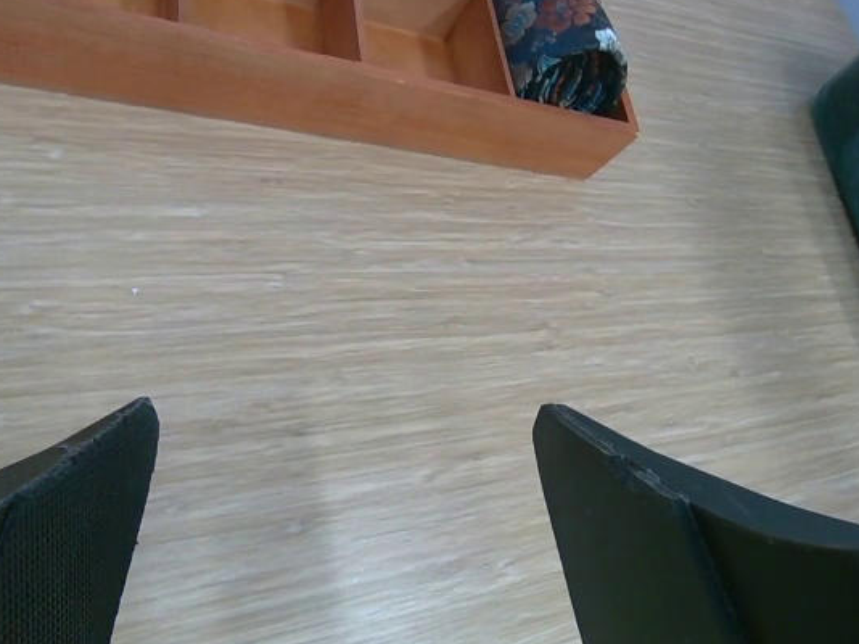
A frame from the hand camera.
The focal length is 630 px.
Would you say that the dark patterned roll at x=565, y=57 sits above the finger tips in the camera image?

Yes.

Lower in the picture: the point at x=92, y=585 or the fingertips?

In the picture, the point at x=92, y=585 appears lower than the fingertips.

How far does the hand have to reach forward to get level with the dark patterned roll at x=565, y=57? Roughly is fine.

23 cm.

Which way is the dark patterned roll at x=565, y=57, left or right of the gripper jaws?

Right for the dark patterned roll at x=565, y=57.

